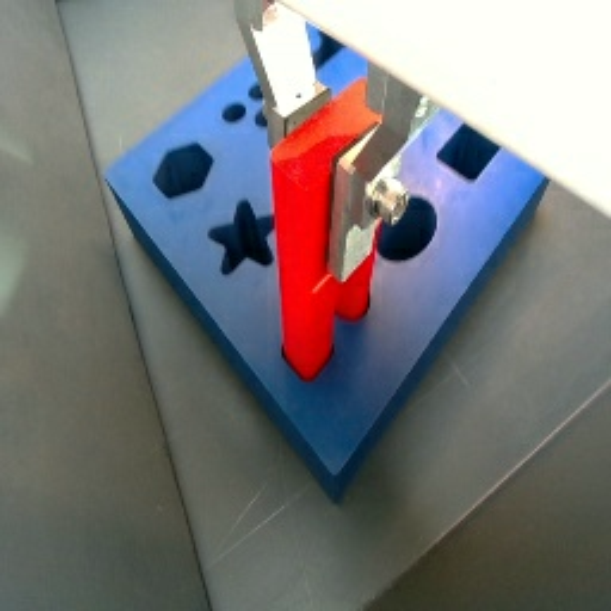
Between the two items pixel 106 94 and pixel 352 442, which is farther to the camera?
pixel 106 94

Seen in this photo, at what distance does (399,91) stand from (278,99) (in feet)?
0.151

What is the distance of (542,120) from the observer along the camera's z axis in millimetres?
62

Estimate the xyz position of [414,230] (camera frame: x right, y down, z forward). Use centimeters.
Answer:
(7.7, -3.9, 24.9)

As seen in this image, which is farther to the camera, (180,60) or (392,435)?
(180,60)

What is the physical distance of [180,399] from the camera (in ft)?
0.800

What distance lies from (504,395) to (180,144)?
0.254m

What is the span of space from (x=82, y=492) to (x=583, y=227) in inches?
13.75

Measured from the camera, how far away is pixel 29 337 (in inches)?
8.08

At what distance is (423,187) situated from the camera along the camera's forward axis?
237mm

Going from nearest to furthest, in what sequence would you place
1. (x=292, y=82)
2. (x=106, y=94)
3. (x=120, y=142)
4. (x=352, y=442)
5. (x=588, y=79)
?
(x=588, y=79)
(x=292, y=82)
(x=352, y=442)
(x=120, y=142)
(x=106, y=94)

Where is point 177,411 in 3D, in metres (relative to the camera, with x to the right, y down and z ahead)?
(-0.078, 0.050, 0.241)

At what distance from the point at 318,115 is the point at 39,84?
0.347m

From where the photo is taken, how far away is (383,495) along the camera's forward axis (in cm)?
21.0

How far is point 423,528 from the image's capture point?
0.658ft

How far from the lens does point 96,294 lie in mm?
256

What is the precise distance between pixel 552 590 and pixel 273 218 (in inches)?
7.49

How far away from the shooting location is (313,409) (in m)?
0.182

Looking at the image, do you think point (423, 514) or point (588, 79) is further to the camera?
point (423, 514)

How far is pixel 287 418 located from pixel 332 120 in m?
0.107

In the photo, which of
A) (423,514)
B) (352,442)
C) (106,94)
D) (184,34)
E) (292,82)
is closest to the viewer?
(292,82)

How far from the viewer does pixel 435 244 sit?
0.713ft

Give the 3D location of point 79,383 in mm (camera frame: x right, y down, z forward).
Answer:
(-124, 32, 211)
